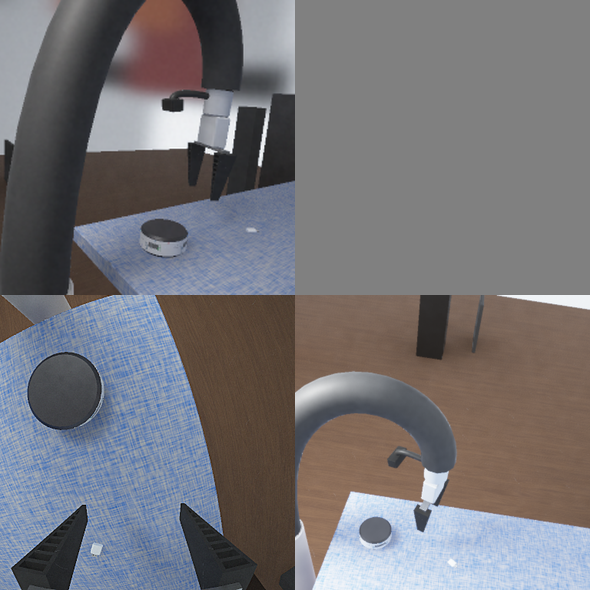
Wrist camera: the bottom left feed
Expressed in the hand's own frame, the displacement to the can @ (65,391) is 0.07m left, 0.11m up and 0.04m forward.
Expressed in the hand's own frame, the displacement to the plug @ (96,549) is 0.05m left, 0.10m down and 0.06m forward.
